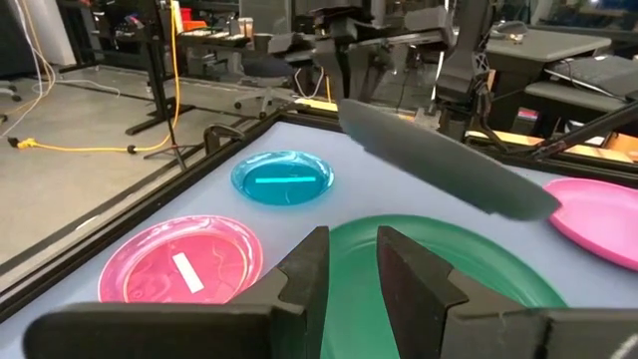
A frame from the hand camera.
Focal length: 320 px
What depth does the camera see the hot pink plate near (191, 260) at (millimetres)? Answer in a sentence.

The depth of the hot pink plate near (191, 260) is 354 millimetres.

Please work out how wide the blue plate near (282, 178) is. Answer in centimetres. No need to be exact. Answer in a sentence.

The real width of the blue plate near (282, 178) is roughly 15 centimetres.

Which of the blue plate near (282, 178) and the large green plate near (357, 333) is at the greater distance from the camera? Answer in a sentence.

Looking at the blue plate near (282, 178) and the large green plate near (357, 333), the one further back is the blue plate.

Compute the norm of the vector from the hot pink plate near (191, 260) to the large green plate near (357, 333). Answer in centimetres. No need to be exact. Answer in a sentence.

From the hot pink plate near (191, 260) to the large green plate near (357, 333) it is 19 centimetres.

